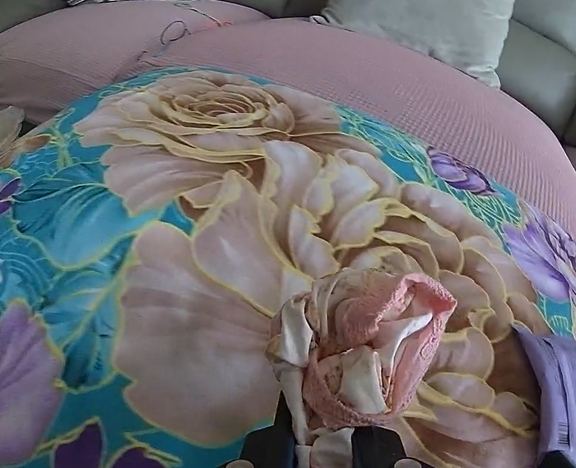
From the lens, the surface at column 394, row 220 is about 22.9 centimetres away.
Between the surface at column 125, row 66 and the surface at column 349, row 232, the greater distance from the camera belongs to the surface at column 125, row 66.
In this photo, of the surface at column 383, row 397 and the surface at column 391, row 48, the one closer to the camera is the surface at column 383, row 397.
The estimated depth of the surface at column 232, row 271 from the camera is 17.6 centimetres.
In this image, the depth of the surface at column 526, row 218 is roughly 27.7 centimetres.
